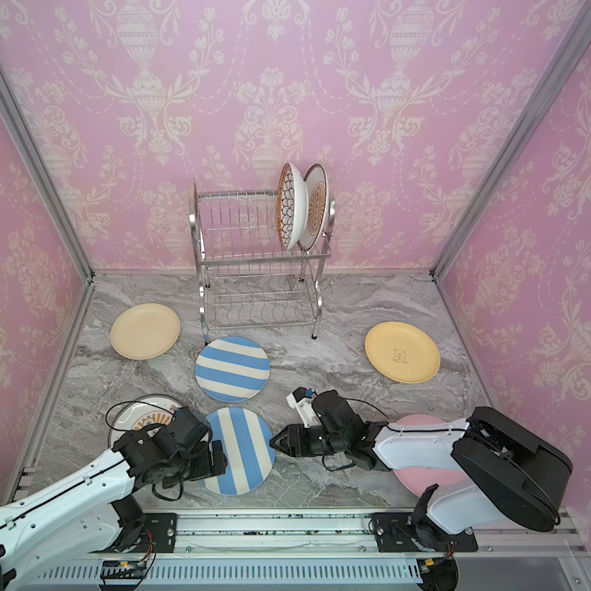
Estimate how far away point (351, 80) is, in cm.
81.9
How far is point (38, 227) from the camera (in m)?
1.00
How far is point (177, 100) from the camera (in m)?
0.85
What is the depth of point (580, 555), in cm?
73.2
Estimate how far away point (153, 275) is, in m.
1.24
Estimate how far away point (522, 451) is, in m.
0.48
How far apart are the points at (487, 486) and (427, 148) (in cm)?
80.5
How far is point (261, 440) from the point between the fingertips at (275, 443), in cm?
3.5
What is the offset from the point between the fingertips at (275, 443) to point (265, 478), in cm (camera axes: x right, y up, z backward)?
-2.6, -6.2, 4.2
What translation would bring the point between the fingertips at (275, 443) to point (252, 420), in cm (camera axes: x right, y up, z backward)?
-5.2, 3.7, -5.3
